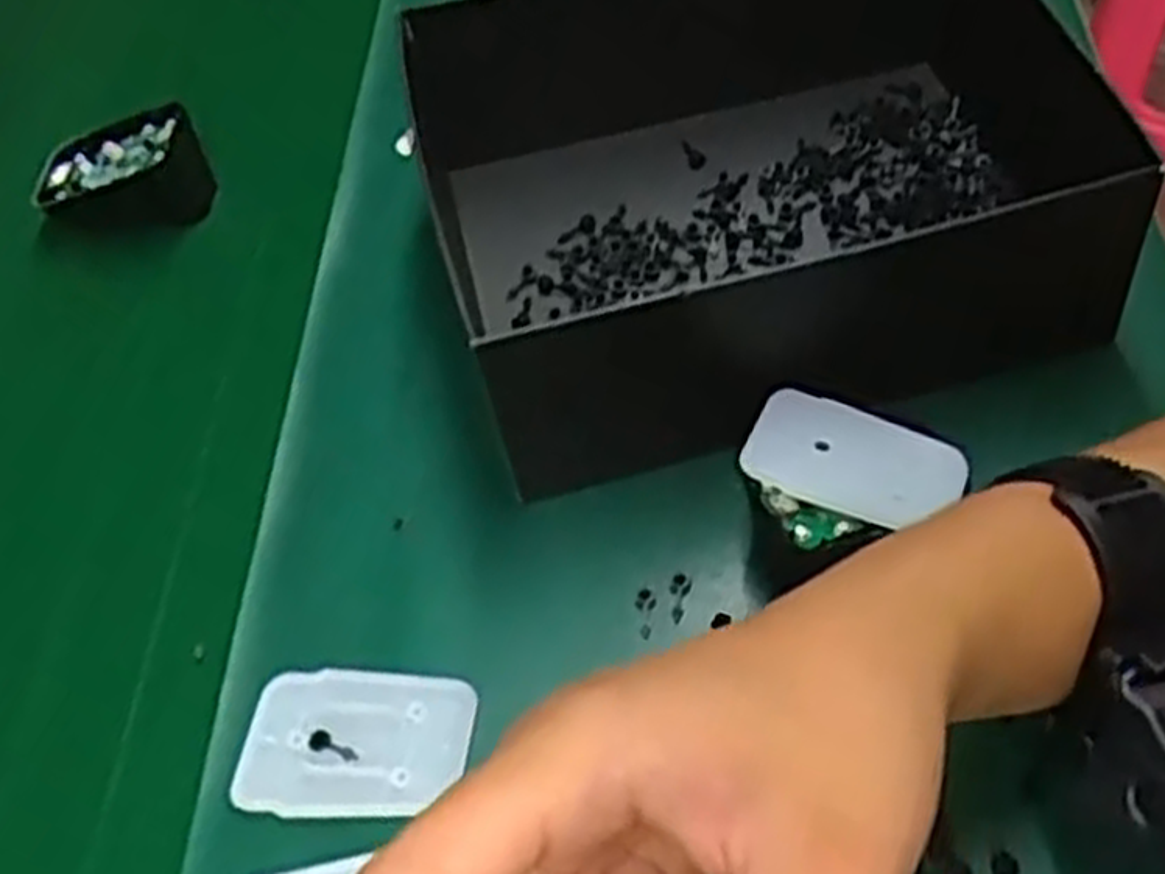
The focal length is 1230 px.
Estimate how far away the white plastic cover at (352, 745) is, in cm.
37.3
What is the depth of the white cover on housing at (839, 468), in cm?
39.3
